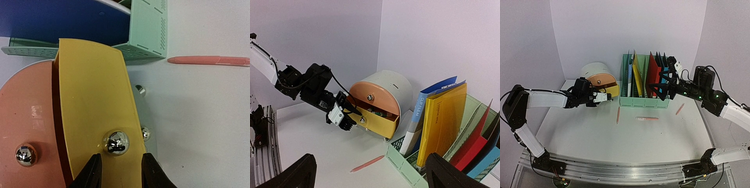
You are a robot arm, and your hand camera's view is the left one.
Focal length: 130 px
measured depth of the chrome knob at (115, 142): 0.11 m
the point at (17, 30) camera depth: 0.20 m
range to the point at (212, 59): 0.16 m
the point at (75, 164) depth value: 0.09 m
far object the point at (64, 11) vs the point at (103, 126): the point at (64, 11)
